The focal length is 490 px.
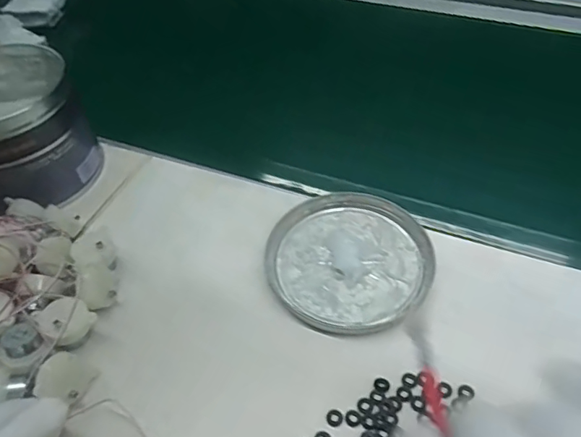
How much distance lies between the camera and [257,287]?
376mm

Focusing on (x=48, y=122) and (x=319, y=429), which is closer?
(x=319, y=429)

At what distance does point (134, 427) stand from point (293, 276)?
0.154m

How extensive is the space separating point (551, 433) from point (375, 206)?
0.924 ft

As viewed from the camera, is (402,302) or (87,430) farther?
(402,302)

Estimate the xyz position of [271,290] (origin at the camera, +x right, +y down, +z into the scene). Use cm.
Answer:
(-1.5, 5.5, 37.5)

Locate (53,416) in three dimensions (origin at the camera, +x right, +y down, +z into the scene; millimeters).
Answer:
(-136, 113, 279)

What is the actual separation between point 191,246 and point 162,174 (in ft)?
0.330

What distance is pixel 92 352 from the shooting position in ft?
1.133

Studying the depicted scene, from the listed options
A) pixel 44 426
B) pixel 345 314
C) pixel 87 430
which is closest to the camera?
pixel 44 426

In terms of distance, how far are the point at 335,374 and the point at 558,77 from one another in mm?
810

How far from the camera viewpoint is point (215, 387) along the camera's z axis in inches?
12.95

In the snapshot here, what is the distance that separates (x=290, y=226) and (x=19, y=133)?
0.229m

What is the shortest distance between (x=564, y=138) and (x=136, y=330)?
865 mm

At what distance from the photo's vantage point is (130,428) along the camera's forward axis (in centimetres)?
30.5

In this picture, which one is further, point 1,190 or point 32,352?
point 1,190

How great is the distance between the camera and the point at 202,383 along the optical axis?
330mm

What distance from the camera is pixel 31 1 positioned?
2.293 ft

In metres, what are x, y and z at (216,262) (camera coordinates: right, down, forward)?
(-0.060, 0.035, 0.394)

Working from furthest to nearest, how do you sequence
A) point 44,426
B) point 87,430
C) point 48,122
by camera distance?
point 48,122, point 87,430, point 44,426

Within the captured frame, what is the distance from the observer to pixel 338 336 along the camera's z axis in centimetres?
35.0

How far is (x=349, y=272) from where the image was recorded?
1.253 ft

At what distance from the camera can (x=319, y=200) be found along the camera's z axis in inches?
16.88
